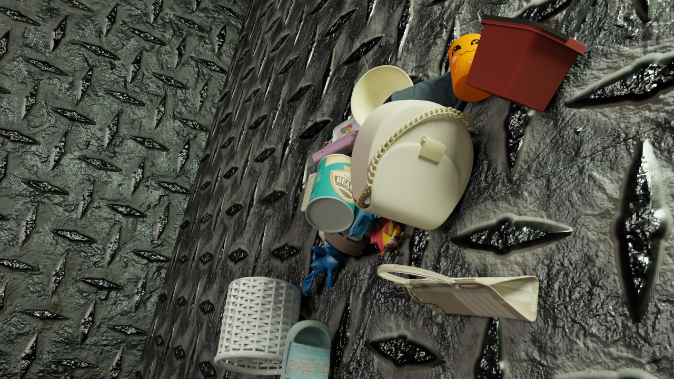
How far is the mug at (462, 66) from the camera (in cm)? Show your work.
Endpoints: (462, 35), (473, 101)
True size ≈ 12.2 cm
Apparent size = √((473 − 462)² + (101 − 35)²) = 67 px
Focal length ≈ 480 px
Depth = focal length × true size / apparent size = 480 × 12.2 / 67 = 87.4 cm
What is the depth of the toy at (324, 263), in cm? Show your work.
Endpoints: (324, 239), (309, 290)
True size ≈ 12.4 cm
Apparent size = √((324 − 309)² + (290 − 239)²) = 53 px
Depth = focal length × true size / apparent size = 480 × 12.4 / 53 = 112.3 cm
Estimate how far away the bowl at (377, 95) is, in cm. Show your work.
Endpoints: (351, 114), (405, 71)
True size ≈ 15.3 cm
Apparent size = √((405 − 351)² + (114 − 71)²) = 69 px
Depth = focal length × true size / apparent size = 480 × 15.3 / 69 = 106.4 cm
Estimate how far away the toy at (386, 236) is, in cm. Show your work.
Endpoints: (400, 225), (380, 255)
True size ≈ 7.2 cm
Apparent size = √((400 − 380)² + (255 − 225)²) = 36 px
Depth = focal length × true size / apparent size = 480 × 7.2 / 36 = 96.0 cm
